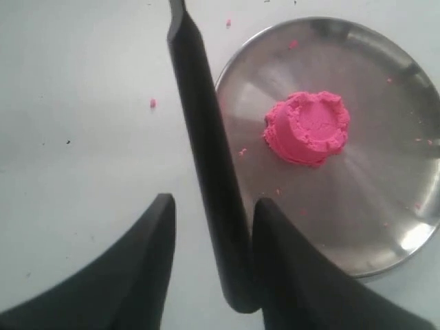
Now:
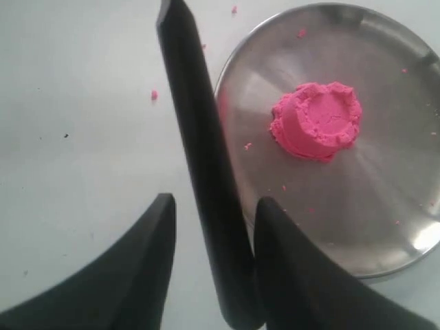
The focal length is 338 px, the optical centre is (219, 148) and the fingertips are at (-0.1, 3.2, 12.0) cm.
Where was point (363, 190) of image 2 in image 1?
[352, 194]
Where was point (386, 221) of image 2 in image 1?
[374, 223]
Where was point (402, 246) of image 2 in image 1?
[390, 246]
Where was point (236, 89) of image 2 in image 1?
[231, 98]
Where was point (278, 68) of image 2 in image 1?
[270, 78]
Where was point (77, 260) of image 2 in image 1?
[78, 262]
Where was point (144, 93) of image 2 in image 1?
[143, 101]
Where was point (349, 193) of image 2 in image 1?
[339, 196]
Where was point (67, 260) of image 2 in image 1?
[68, 262]
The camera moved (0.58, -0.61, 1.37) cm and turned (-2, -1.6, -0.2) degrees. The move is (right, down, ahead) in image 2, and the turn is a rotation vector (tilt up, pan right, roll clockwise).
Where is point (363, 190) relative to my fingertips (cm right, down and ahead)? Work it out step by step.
Match in image 1: (352, 194)
Lens distortion: small
With the camera's turn undone = (352, 194) rotated by (2, 1.6, 0.2) degrees = (362, 183)
Parallax in y = 183 - 190 = -7 px, too small to triangulate
Depth by eye ~ 33.0 cm
Right of the camera ~ 13.9 cm
Down from the camera ~ 4.1 cm
From the fingertips = (right, down, depth) - fingertips = (13.9, 4.1, 33.0) - (-0.1, 3.2, 12.0) = (14.0, 0.9, 21.0) cm
If I closed now, would that point be between the fingertips? no
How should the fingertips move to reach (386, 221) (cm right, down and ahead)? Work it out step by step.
Match in image 1: (374, 223)
Lens distortion: small
With the camera's turn undone = (374, 223) rotated by (2, 1.6, 0.2) degrees = (384, 212)
Parallax in y = 212 - 221 = -9 px, too small to triangulate
Depth by eye ~ 32.3 cm
Right of the camera ~ 15.7 cm
Down from the camera ~ 6.9 cm
From the fingertips = (right, down, depth) - fingertips = (15.7, 6.9, 32.3) - (-0.1, 3.2, 12.0) = (15.8, 3.7, 20.3) cm
If I closed now, would that point be between the fingertips? no
